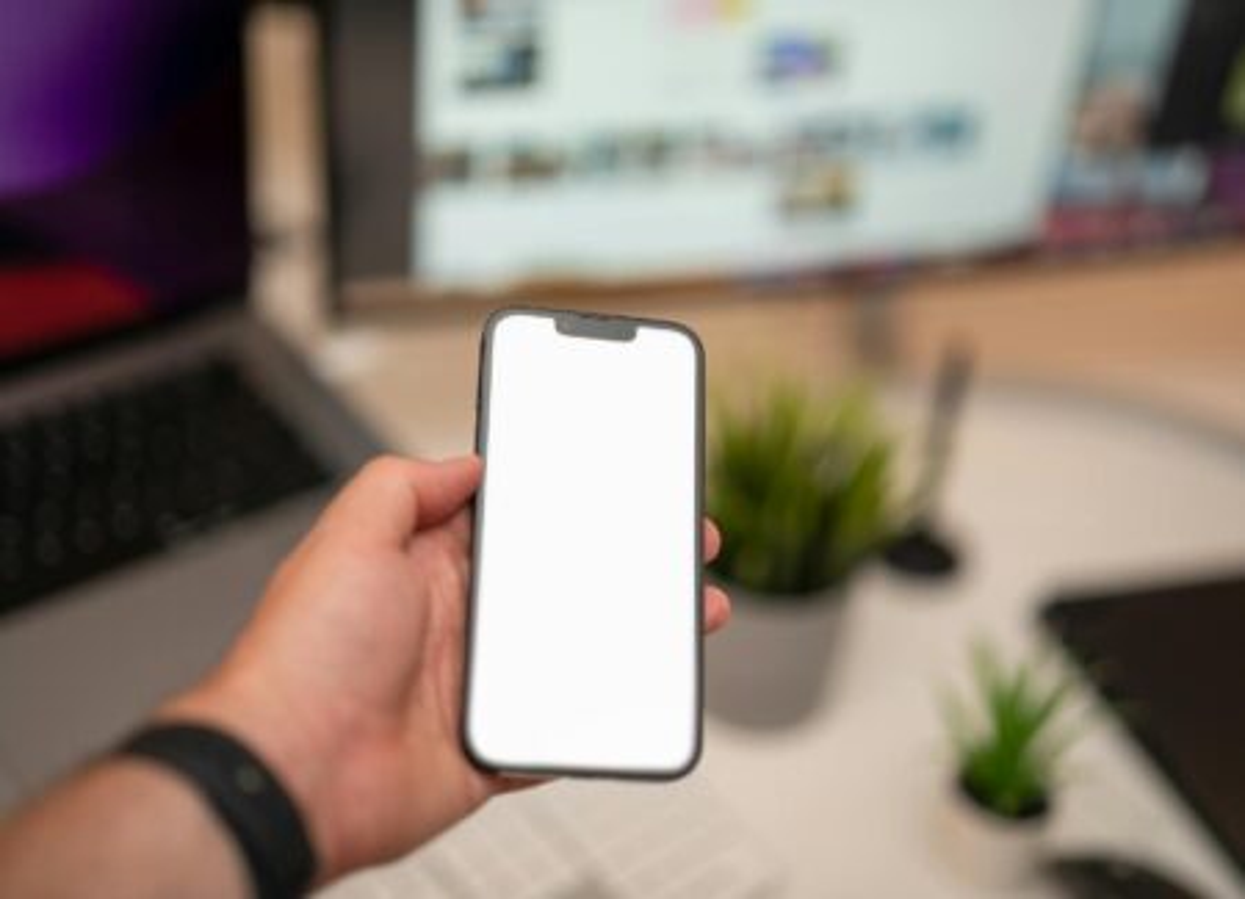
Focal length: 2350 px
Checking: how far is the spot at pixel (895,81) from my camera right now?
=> 1.045 m
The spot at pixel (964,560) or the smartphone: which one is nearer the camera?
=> The smartphone
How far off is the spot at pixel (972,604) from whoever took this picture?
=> 1.036 m
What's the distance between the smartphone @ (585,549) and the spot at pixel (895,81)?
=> 0.349 m
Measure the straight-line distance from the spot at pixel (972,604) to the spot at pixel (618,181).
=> 0.243 m
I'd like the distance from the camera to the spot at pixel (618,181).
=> 1.031 m
